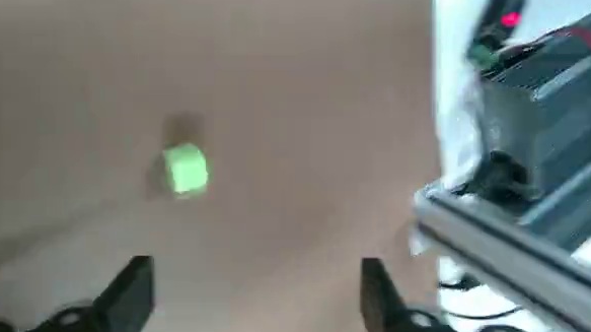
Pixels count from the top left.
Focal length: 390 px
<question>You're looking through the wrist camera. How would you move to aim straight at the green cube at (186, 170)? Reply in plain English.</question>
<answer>5.1 centimetres left and 2.1 centimetres up, then it's aligned.</answer>
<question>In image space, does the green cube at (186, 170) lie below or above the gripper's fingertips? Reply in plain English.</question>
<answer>In the photo, the green cube at (186, 170) is above the gripper's fingertips.</answer>
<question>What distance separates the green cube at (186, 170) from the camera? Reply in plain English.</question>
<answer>Approximately 23.9 centimetres.</answer>
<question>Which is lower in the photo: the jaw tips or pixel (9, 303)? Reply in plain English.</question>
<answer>Pixel (9, 303) is lower in the photo.</answer>
